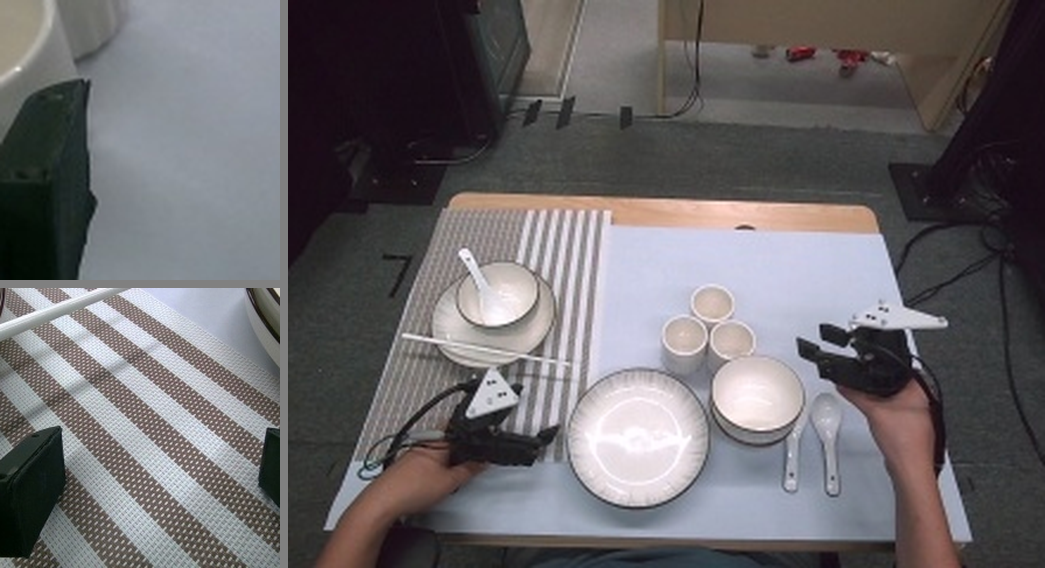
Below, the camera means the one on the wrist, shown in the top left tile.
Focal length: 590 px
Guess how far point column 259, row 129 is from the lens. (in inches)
8.9 in.
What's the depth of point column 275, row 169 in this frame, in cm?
21.6 cm.
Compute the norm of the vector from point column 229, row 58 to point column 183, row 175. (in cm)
5.8 cm.
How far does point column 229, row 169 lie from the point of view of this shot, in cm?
21.8 cm.
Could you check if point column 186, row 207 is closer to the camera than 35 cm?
Yep.
